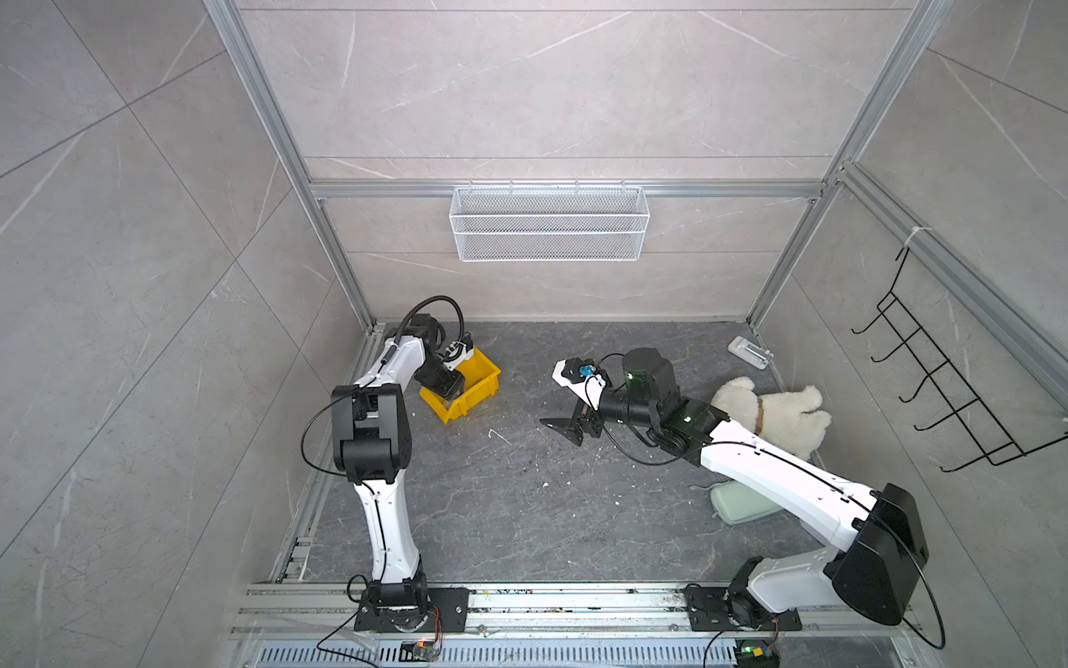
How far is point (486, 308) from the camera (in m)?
1.249
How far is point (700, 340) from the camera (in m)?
1.199
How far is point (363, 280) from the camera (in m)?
1.157
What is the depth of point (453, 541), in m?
0.832
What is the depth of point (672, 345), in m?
1.179
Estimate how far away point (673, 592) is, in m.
0.780
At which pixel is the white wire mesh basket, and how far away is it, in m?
(490, 227), 1.029 m
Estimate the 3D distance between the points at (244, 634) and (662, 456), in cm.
89.0
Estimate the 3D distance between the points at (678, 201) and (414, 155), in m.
0.622
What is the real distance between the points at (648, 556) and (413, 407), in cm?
64.8
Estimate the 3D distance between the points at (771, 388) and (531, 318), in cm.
70.5
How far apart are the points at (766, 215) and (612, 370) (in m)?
0.547
